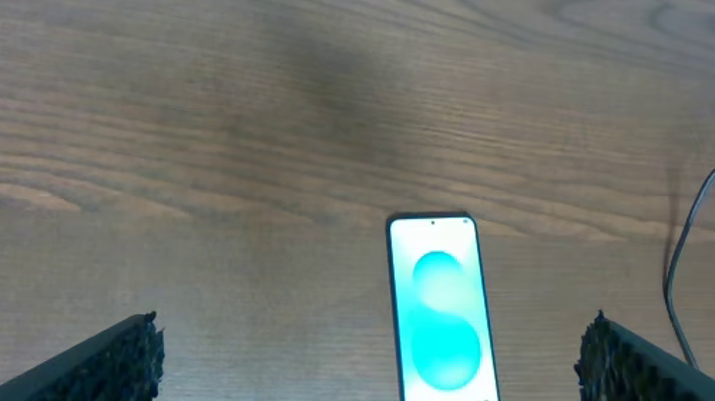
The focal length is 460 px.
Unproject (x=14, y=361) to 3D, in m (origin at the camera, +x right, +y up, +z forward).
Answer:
(-0.210, -0.099, 0.294)

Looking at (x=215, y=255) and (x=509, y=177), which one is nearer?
(x=215, y=255)

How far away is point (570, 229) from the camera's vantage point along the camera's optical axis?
407 mm

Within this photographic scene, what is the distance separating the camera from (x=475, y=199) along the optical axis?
0.393m

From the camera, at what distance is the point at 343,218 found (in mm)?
363

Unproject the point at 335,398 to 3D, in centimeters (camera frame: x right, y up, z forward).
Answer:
(-1.5, -13.8, 32.9)

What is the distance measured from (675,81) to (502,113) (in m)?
0.231

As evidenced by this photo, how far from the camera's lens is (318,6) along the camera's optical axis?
0.408 m

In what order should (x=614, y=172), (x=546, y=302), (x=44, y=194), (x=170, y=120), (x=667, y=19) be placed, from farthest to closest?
1. (x=667, y=19)
2. (x=614, y=172)
3. (x=546, y=302)
4. (x=170, y=120)
5. (x=44, y=194)

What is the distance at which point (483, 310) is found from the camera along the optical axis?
361 millimetres

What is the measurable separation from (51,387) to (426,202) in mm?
329

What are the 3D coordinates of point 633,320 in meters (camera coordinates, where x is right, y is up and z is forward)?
(0.241, -0.105, 0.397)

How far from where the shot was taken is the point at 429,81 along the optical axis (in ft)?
1.358

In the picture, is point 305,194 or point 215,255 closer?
point 215,255

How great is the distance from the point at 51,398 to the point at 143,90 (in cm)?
32.6

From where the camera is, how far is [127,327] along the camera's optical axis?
0.092 m

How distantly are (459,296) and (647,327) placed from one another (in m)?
0.183

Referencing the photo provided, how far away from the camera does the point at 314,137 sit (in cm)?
37.5

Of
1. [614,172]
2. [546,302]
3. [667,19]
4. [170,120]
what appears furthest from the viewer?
[667,19]

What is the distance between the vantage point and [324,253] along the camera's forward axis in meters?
0.353

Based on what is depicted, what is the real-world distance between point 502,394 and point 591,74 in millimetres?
326

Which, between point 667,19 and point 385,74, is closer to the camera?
point 385,74

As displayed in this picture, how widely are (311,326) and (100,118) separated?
0.709 feet
